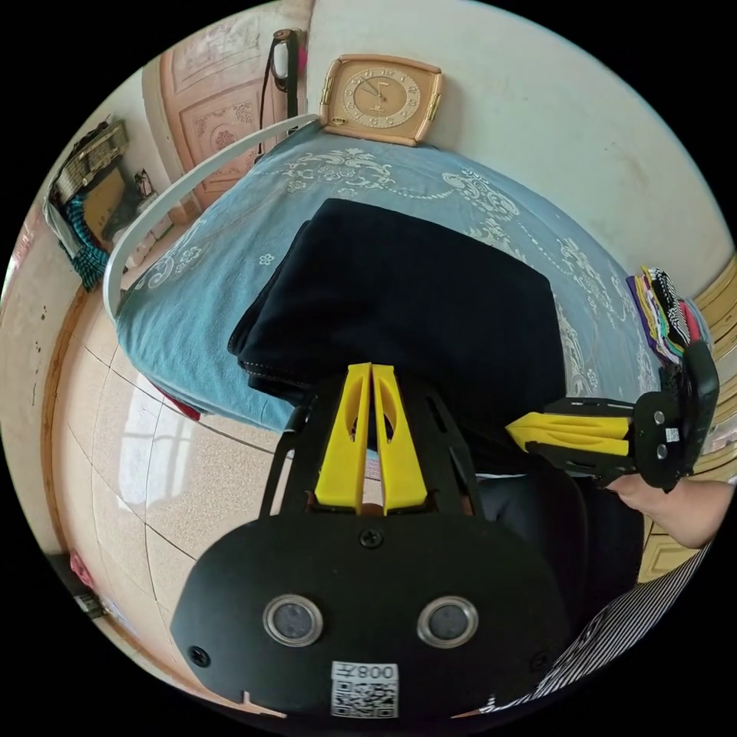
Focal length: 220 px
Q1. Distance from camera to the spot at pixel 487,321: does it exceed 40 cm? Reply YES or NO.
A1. NO

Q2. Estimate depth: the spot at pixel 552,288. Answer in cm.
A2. 42.6 cm

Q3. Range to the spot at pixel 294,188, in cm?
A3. 41.5 cm

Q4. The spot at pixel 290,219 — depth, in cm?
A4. 37.4 cm

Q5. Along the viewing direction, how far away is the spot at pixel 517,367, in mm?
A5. 272 mm

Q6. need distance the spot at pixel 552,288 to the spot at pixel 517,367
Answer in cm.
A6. 38.3 cm

